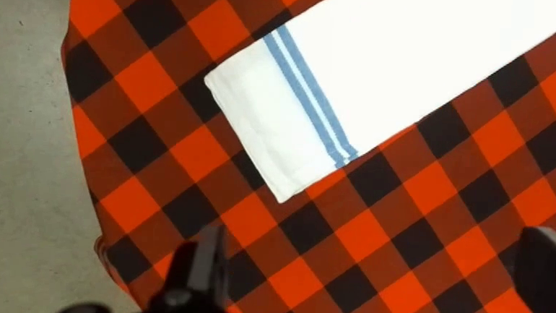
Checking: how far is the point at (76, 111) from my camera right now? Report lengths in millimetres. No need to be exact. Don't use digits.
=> four hundred seventy-three millimetres
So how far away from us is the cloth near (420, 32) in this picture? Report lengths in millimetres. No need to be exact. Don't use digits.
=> four hundred ninety-one millimetres
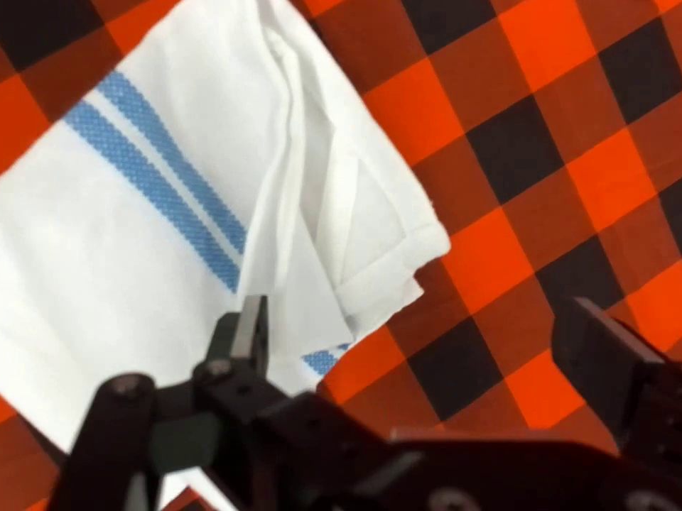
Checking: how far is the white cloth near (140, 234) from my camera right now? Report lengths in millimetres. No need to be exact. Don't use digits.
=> one hundred eighty-three millimetres
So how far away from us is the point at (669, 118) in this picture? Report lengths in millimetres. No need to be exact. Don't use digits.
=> two hundred seventy-nine millimetres
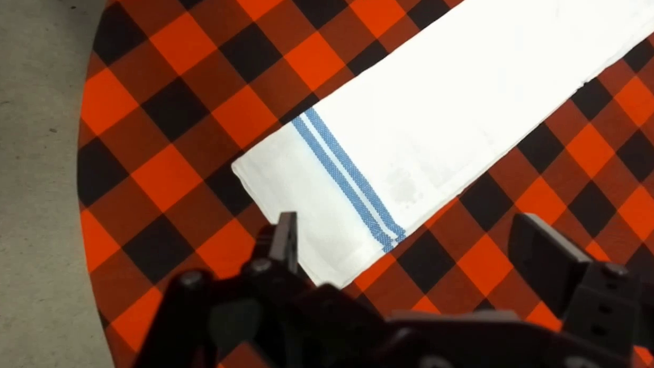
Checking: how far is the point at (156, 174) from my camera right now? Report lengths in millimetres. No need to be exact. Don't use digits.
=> three hundred sixteen millimetres
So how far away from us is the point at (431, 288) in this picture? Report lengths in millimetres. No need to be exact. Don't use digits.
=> three hundred forty millimetres
